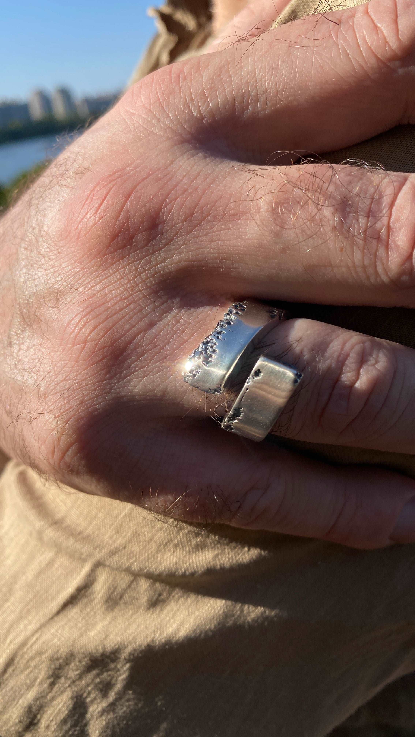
From this vantage point, how far off is the ring's overlapping end located at (261, 399)?
Options: 4 inches | 3 inches | 7 inches
=> 4 inches
For my lab report, what is the width of the silver ring located at (230, 364) in inches? A rough figure will do.
=> 1 inch.
What's the z-distance of the silver ring located at (230, 364) from the camera?
Options: 2 inches | 4 inches
=> 4 inches
